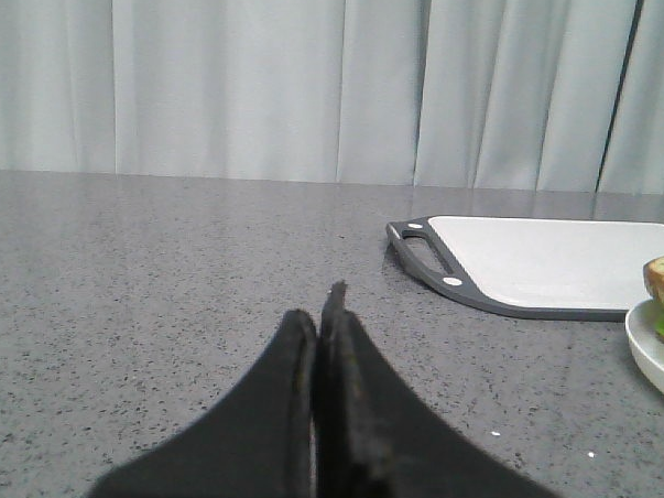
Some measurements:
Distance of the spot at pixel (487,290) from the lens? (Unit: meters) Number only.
0.426

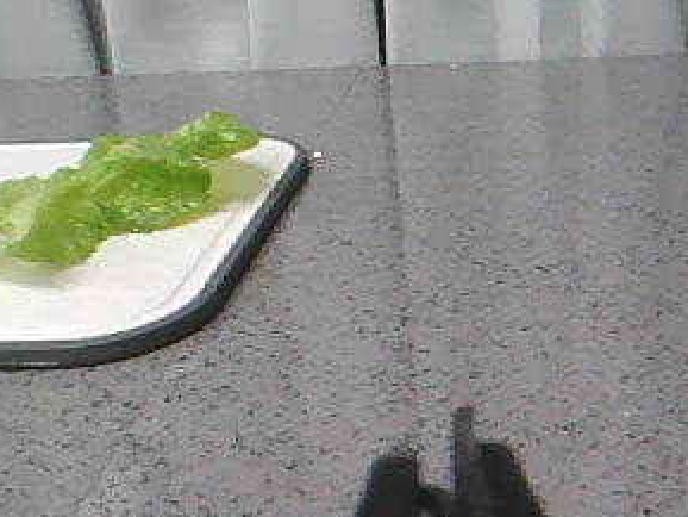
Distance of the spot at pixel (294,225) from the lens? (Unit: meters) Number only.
0.512

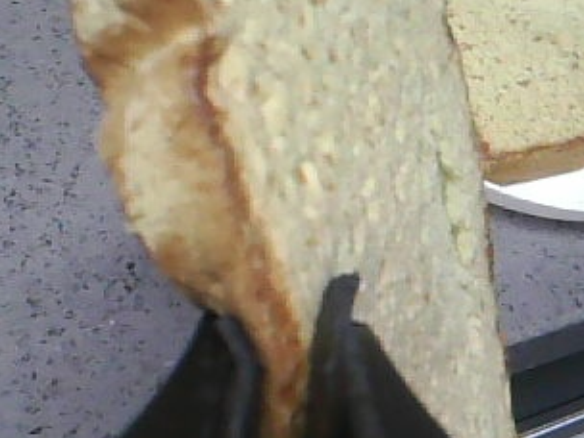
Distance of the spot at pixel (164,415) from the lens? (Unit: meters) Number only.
0.094

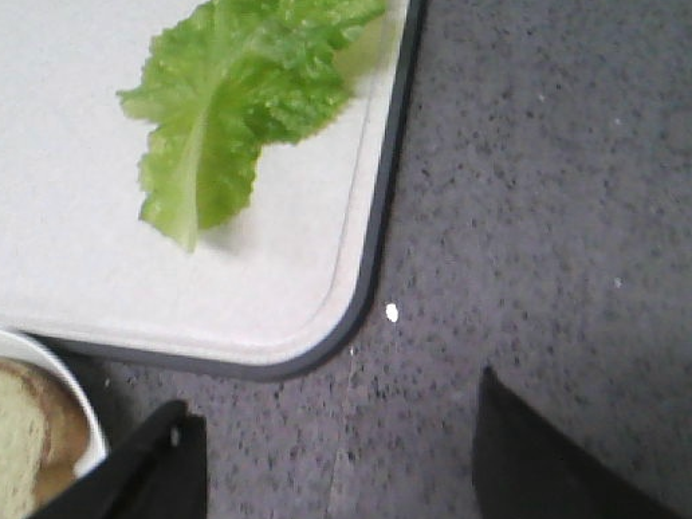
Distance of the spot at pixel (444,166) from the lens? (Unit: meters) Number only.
0.286

